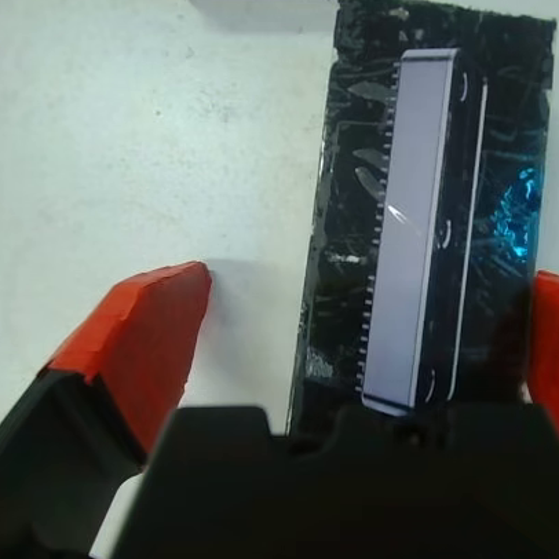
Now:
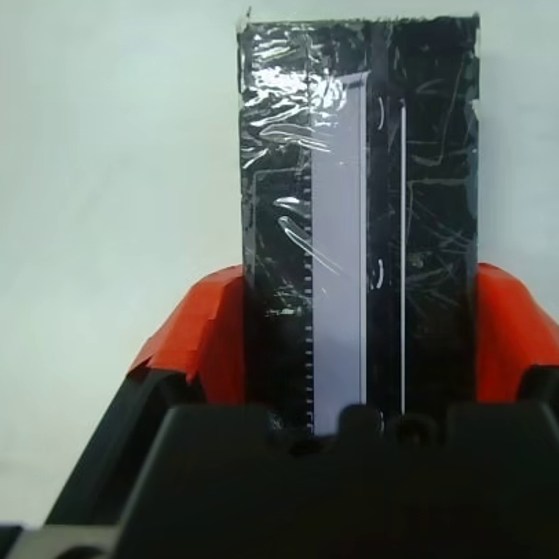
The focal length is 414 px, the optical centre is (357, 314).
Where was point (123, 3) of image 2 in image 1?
[41, 67]
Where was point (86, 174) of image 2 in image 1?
[2, 228]
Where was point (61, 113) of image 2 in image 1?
out of view
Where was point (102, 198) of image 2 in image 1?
[18, 251]
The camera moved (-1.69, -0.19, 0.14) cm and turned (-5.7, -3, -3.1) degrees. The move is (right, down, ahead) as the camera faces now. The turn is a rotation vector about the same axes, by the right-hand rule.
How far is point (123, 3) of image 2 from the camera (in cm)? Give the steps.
Match in image 1: (41, 67)
Lens distortion: too large to triangulate
Depth by eye ≈ 11.7 cm
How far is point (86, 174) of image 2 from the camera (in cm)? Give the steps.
Match in image 1: (2, 228)
Lens distortion: small
With the camera's turn undone = (2, 228) rotated by (5.7, 3, 3.1) degrees = (35, 170)
Parallax in x = 35 - 86 = -51 px
Pixels from centre = 35 - 357 = -322 px
Depth = (focal length · move right - pixels from centre · move ahead) / parallax = (414 · (-1.69) - (-322) · 0.14) / (-51) = (-699.66 - (-45.08)) / (-51) = -654.58 / (-51) = 12.8 cm
